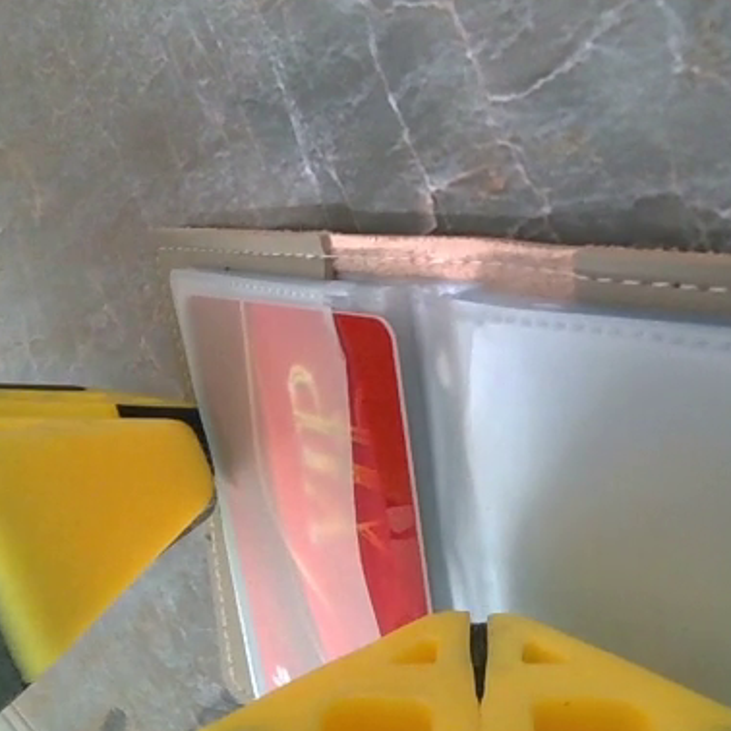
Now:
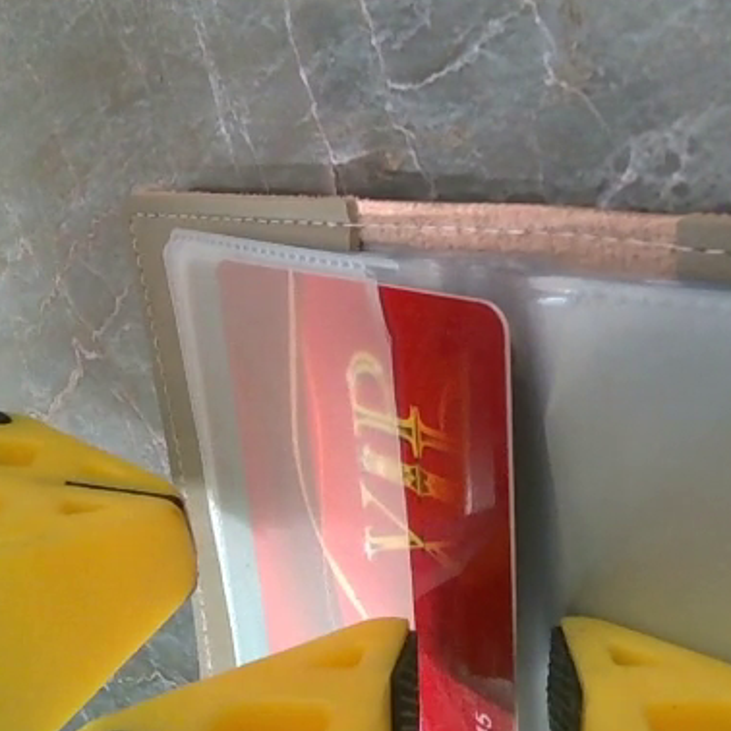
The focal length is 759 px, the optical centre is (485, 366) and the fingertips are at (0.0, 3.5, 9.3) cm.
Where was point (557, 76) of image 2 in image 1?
[688, 61]
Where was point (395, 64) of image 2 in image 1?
[495, 75]
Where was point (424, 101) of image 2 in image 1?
[530, 110]
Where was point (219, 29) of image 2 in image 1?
[298, 67]
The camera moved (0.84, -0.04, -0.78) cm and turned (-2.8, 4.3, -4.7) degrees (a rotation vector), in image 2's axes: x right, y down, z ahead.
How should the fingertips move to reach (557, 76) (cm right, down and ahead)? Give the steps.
In image 1: (688, 61)
Lens distortion: small
Corrected for the turn = (688, 61) rotated by (2.8, -4.3, 4.7) degrees = (657, 39)
Parallax in x = 657 - 557 = 100 px
Pixels from centre = 657 - 485 = 172 px
Depth = (focal length * move right - pixels from centre * move ahead) / parallax = (759 * 0.84 - 172 * (-0.78)) / 100 = (637.56 - (-134.16)) / 100 = 771.72 / 100 = 7.7 cm
Right of the camera = (x - centre x) * depth / focal length = (557 - 485) * 7.7 / 759 = 0.7 cm
Down from the camera = (y - centre y) * depth / focal length = (76 - 366) * 7.7 / 759 = -2.9 cm
From the fingertips = (right, down, depth) - fingertips = (0.7, -2.9, 7.7) - (0.0, 3.5, 9.3) = (0.7, -6.4, -1.6) cm
Between the fingers? no
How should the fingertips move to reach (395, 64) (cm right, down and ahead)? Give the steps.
In image 1: (495, 75)
Lens distortion: small
Corrected for the turn = (495, 75) rotated by (2.8, -4.3, 4.7) degrees = (464, 31)
Parallax in x = 464 - 395 = 69 px
Pixels from centre = 464 - 485 = -21 px
Depth = (focal length * move right - pixels from centre * move ahead) / parallax = (759 * 0.84 - (-21) * (-0.78)) / 69 = (637.56 - 16.38) / 69 = 621.18 / 69 = 9.0 cm
Right of the camera = (x - centre x) * depth / focal length = (395 - 485) * 9.0 / 759 = -1.1 cm
Down from the camera = (y - centre y) * depth / focal length = (64 - 366) * 9.0 / 759 = -3.6 cm
From the fingertips = (right, down, depth) - fingertips = (-1.1, -3.6, 9.0) - (0.0, 3.5, 9.3) = (-1.1, -7.1, -0.3) cm
Between the fingers? no
